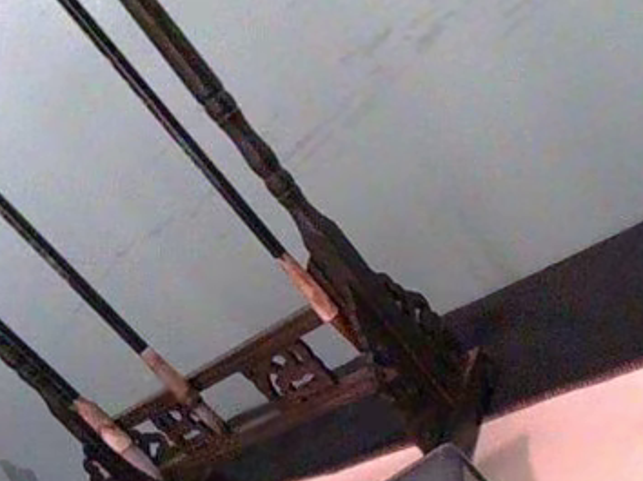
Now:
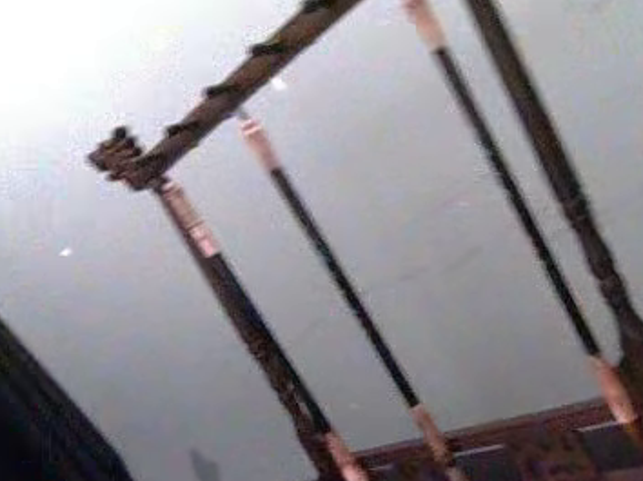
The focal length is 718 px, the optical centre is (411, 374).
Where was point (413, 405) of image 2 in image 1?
[141, 351]
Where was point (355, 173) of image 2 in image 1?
[70, 128]
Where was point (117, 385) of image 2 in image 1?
out of view
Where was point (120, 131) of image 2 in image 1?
out of view
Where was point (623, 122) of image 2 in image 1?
[311, 29]
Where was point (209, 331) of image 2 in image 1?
out of view
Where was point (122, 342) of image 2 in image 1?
out of view
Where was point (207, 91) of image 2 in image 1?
out of view
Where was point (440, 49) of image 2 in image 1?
out of view
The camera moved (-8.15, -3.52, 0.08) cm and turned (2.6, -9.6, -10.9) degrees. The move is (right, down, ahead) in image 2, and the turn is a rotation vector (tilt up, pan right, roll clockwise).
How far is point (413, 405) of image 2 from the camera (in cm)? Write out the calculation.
Match in image 1: (141, 351)
Lens distortion: small
With the camera's turn undone = (141, 351) rotated by (-2.6, 9.6, 10.9) degrees = (277, 347)
Shift in x = 277 − 413 = -136 px
Pixels from centre = 277 − 411 = -134 px
Depth = (focal length × move right − pixels from centre × move ahead) ÷ shift = (718 × (-8.15) − (-134) × 0.08) ÷ (-136) = (-5851.7 − (-10.72)) ÷ (-136) = -5840.98 ÷ (-136) = 42.9 cm
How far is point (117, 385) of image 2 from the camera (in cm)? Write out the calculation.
Match in image 1: out of view, so can't triangulate
Estimated depth ≈ 97.3 cm
